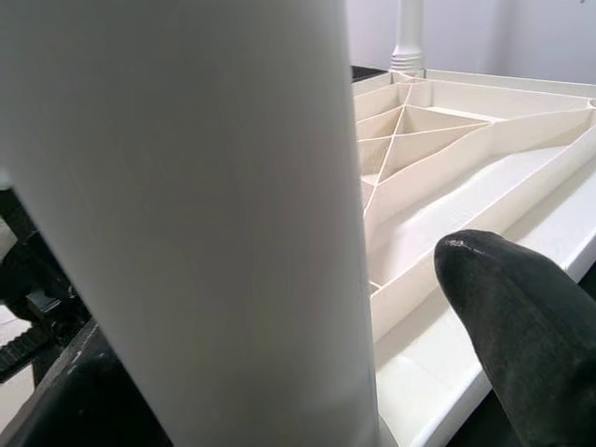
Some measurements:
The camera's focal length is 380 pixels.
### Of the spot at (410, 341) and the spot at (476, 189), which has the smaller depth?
The spot at (410, 341).

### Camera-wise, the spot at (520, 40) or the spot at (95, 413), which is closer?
The spot at (95, 413).

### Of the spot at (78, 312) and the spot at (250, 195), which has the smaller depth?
The spot at (250, 195).

